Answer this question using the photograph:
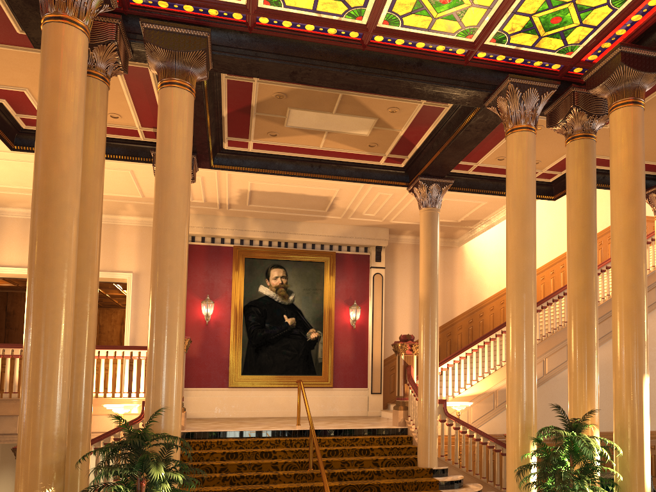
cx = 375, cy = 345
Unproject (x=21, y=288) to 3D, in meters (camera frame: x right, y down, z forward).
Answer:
(-9.03, -1.46, 14.31)

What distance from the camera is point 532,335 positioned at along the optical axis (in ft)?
21.1

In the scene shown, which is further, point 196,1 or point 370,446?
point 370,446

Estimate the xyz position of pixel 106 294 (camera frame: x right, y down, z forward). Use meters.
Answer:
(-7.27, -1.39, 15.23)

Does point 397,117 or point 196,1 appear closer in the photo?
point 196,1

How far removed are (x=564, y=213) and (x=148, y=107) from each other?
12.2 m

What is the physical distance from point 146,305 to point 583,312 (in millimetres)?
10355

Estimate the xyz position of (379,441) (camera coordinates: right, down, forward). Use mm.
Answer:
(163, 1722, 10008)

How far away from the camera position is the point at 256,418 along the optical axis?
12986mm

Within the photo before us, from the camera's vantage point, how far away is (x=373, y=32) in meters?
6.02

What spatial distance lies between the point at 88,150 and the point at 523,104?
187 inches

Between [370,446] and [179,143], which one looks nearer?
[179,143]

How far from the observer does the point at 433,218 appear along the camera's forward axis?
9661 millimetres

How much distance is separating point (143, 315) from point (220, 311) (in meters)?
1.79

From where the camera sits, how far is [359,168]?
9.81m

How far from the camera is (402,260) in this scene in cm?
1495

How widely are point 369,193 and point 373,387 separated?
4929 mm

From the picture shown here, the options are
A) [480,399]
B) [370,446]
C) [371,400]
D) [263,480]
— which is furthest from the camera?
[371,400]

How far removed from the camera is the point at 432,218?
965cm

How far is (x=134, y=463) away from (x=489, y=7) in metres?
5.52

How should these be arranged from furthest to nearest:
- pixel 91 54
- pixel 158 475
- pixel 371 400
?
pixel 371 400 > pixel 91 54 > pixel 158 475

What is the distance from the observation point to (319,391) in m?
13.9

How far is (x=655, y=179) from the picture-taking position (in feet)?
33.9
